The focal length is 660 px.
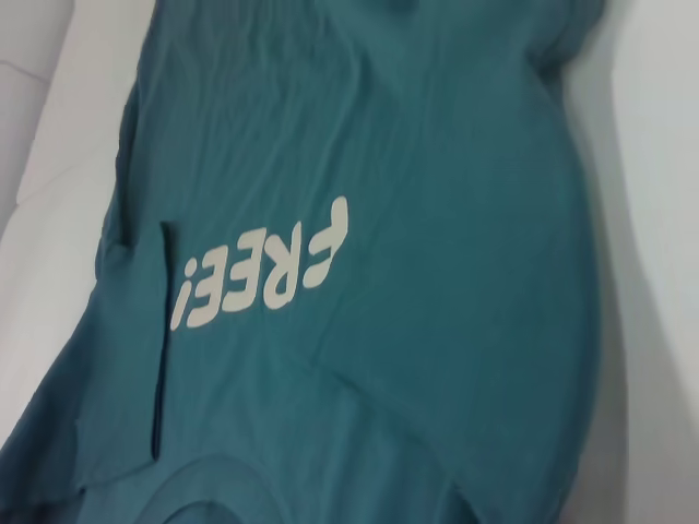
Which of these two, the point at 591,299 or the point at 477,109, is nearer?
the point at 591,299

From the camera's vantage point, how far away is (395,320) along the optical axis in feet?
0.996

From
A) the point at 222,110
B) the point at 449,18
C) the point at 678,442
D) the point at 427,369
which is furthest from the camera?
the point at 222,110

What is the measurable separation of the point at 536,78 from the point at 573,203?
64 millimetres

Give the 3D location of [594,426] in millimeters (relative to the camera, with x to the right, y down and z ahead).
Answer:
(86, 58, 241)

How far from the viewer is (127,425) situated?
0.447 meters

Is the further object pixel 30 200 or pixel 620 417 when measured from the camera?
pixel 30 200

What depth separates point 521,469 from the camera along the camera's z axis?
238 millimetres

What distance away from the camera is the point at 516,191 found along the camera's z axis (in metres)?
0.276

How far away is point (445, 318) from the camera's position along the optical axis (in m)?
0.283

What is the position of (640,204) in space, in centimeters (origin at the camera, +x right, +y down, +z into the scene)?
(10.5, -2.3, 24.7)

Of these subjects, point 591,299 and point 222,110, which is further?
point 222,110

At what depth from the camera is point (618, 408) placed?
236 mm

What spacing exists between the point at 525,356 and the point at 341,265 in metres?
0.122

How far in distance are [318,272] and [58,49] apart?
0.869m

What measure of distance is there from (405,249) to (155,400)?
0.715ft

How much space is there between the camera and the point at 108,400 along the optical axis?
1.560 ft

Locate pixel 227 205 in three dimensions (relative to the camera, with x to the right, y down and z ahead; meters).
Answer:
(-0.089, -0.041, 0.459)

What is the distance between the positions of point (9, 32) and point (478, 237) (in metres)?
0.951

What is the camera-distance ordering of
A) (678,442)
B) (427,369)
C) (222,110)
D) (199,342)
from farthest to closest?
(222,110)
(199,342)
(427,369)
(678,442)

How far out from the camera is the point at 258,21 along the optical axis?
1.716 feet

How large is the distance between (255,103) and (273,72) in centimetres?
2.5

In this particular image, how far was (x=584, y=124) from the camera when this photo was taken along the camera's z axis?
0.877 feet
